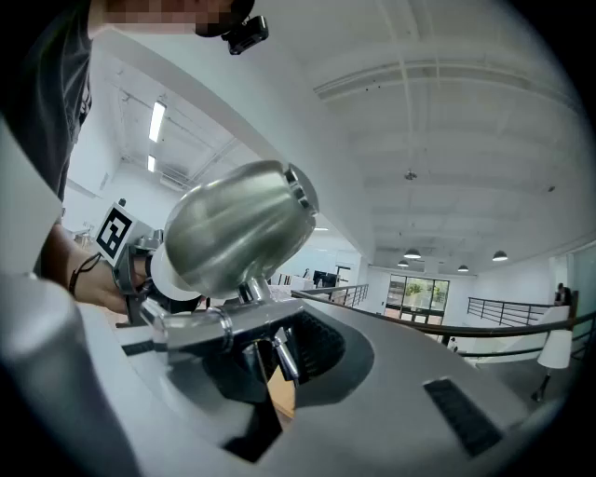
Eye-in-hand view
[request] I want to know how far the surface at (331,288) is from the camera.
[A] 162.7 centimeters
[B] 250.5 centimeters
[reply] B
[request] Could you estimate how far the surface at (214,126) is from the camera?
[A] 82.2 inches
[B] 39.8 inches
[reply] A
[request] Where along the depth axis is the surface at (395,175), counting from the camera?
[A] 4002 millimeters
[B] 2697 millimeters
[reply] B
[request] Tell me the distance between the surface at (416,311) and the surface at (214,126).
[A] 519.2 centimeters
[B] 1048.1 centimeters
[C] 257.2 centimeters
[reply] B
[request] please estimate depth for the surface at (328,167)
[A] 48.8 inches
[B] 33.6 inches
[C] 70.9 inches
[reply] C
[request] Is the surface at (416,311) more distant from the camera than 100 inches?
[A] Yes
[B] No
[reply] A
